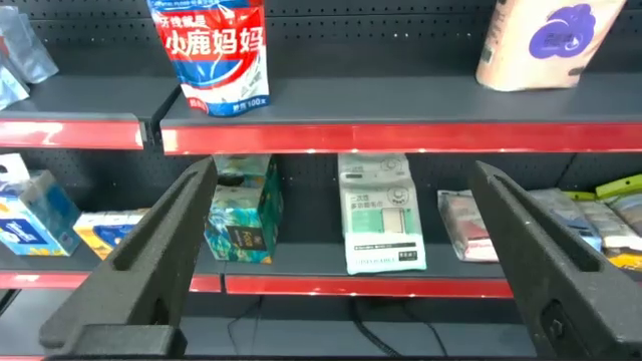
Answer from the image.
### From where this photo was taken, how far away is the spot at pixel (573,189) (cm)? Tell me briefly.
Looking through the camera, the spot at pixel (573,189) is about 90.1 centimetres away.

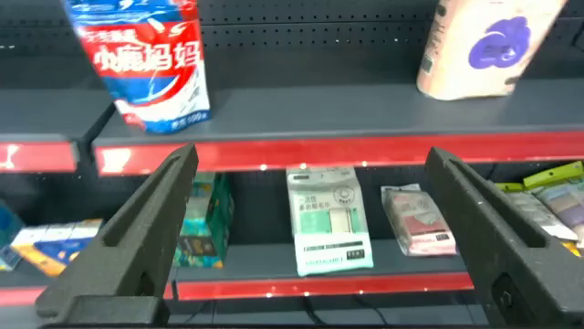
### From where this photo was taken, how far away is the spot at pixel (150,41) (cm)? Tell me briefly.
Looking through the camera, the spot at pixel (150,41) is about 35.1 centimetres away.

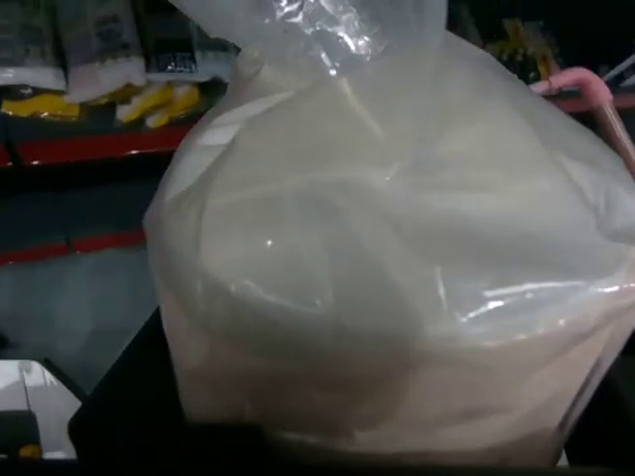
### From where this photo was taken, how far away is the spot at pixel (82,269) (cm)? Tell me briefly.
Looking through the camera, the spot at pixel (82,269) is about 107.2 centimetres away.

